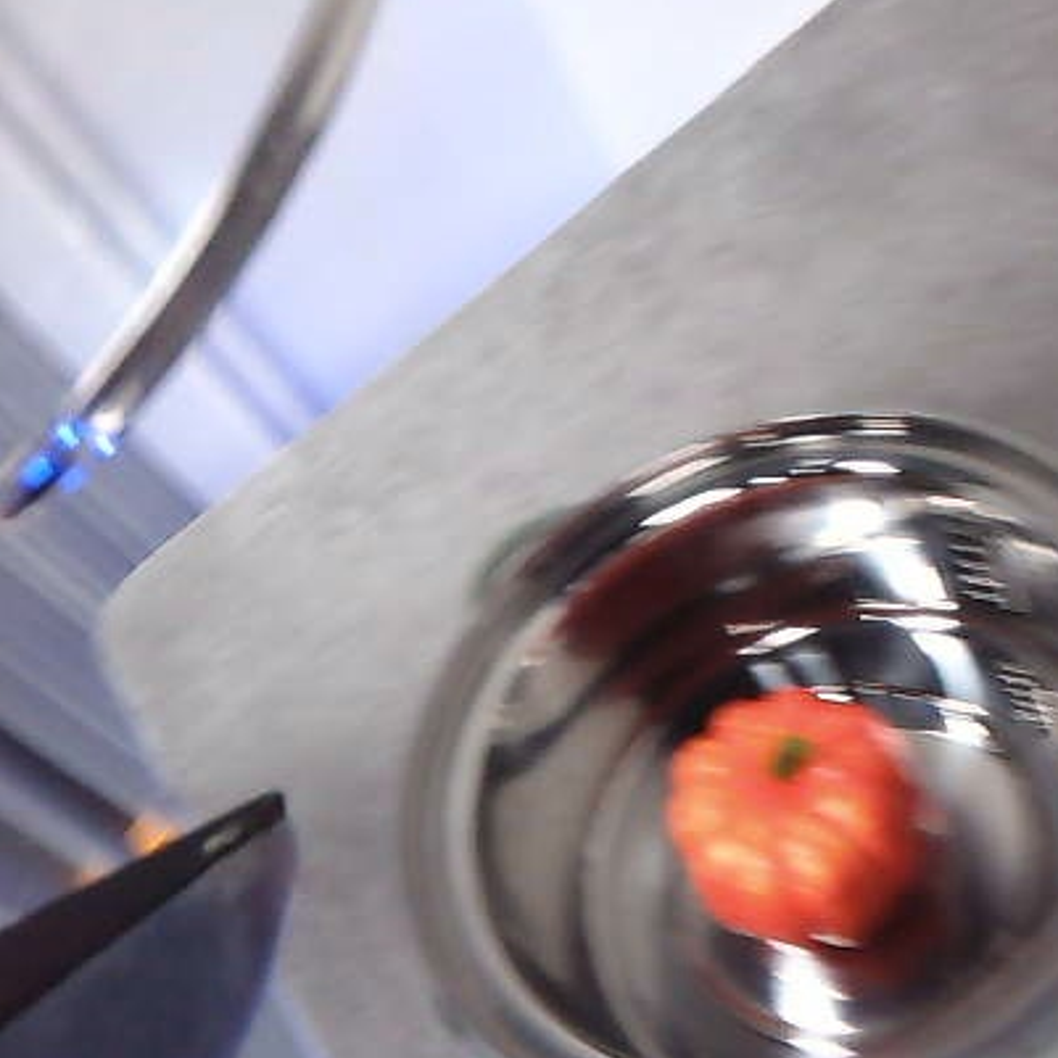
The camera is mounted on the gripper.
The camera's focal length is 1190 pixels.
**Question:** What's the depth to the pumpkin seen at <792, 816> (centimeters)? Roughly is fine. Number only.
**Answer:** 35

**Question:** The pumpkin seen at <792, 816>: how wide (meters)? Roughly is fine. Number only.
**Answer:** 0.07

